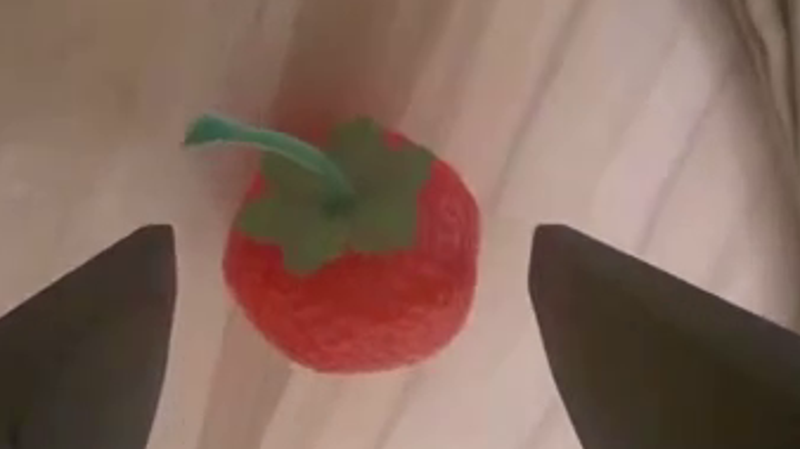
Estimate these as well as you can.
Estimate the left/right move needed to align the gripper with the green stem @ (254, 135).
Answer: left: 1.6 cm
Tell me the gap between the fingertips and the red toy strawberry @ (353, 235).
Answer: 0.5 cm
